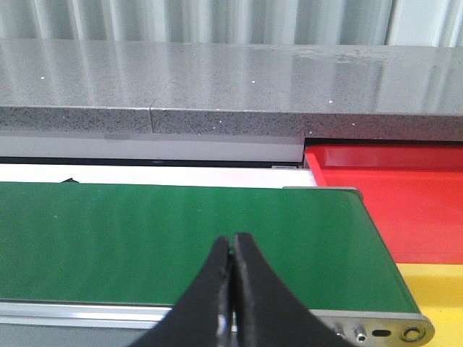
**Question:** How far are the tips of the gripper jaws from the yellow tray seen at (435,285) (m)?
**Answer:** 0.273 metres.

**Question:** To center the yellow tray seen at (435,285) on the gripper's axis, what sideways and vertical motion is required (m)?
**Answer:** 0.175 metres to the right / 0.137 metres down.

